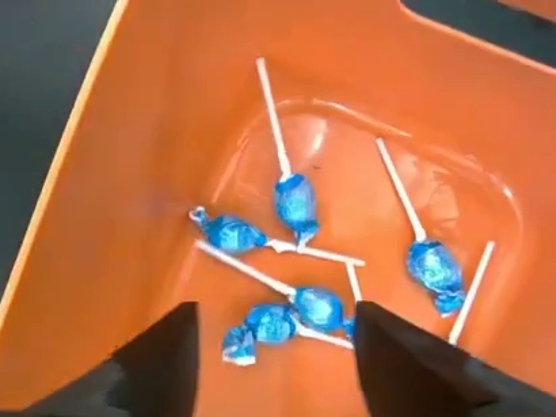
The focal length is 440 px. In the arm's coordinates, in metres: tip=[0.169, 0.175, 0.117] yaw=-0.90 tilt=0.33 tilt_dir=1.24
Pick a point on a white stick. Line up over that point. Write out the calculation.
White stick: at (421, 235)
Going straight down, the gripper lands at: (295, 267)
Offset right in the image: about 0.056 m
Offset up in the image: about 0.016 m
Image right, in the arm's axes = (cos(yaw), sin(yaw)) = (cos(-0.90), sin(-0.90)) = (0.622, -0.783)
Image up, in the arm's axes = (-sin(yaw), cos(yaw)) = (0.783, 0.622)
Move = offset right * image right + offset up * image up = 0.056 * (0.622, -0.783) + 0.016 * (0.783, 0.622) = (0.047, -0.034) m
New position = tip + move = (0.169, 0.175) + (0.047, -0.034) = (0.216, 0.141) m
Distance to move = sqrt(0.047^2 + (-0.034)^2) = 0.058 m
Lined up to begin with (within 0.02 m)? 0.058 >= 0.02, so no
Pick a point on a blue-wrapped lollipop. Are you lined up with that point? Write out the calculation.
Blue-wrapped lollipop: at (433, 265)
Going straight down, the gripper lands at: (295, 267)
Offset right in the image: about 0.061 m
Offset up in the image: about 0.004 m
Image right, in the arm's axes = (cos(yaw), sin(yaw)) = (cos(-0.90), sin(-0.90)) = (0.622, -0.783)
Image up, in the arm's axes = (-sin(yaw), cos(yaw)) = (0.783, 0.622)
Move = offset right * image right + offset up * image up = 0.061 * (0.622, -0.783) + 0.004 * (0.783, 0.622) = (0.041, -0.045) m
New position = tip + move = (0.169, 0.175) + (0.041, -0.045) = (0.210, 0.130) m
Distance to move = sqrt(0.041^2 + (-0.045)^2) = 0.061 m
Lined up (within 0.02 m)? 0.061 >= 0.02, so no
